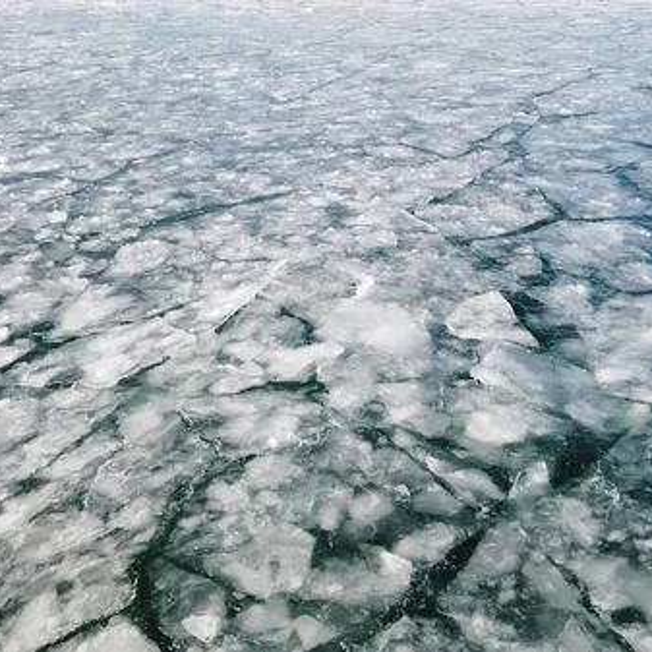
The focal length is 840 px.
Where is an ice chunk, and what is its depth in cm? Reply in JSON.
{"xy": [267, 562], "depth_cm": 383.7}
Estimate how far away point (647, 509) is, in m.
4.05
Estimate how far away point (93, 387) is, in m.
4.98
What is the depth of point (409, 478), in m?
4.29
